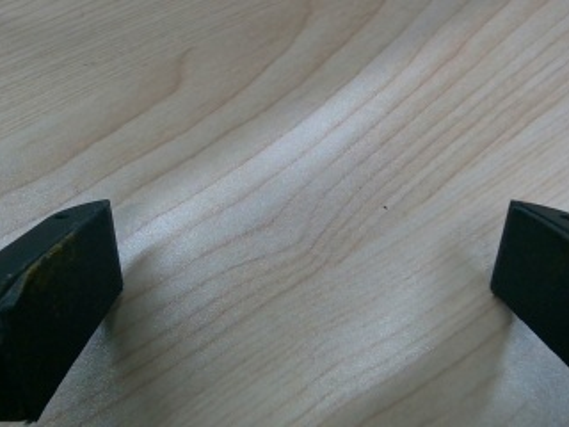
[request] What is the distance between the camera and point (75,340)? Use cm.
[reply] 7.2 cm.
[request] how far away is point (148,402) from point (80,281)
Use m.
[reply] 0.044 m.
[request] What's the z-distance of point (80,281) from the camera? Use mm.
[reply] 73 mm.
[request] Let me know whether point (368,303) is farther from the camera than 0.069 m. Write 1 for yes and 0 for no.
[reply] 1
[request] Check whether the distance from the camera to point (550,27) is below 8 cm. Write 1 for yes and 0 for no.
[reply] 0
